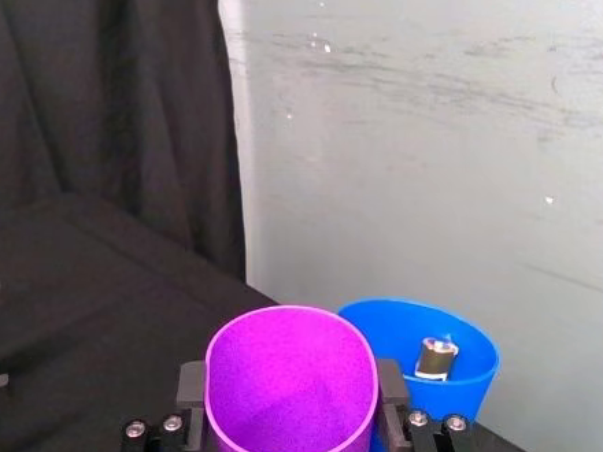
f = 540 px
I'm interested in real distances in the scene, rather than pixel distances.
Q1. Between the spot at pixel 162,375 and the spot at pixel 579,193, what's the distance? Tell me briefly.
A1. About 45.9 cm, straight-line.

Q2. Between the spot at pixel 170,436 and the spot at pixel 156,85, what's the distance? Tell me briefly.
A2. About 76.7 cm, straight-line.

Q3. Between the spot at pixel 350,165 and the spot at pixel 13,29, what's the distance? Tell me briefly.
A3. About 50.1 cm, straight-line.

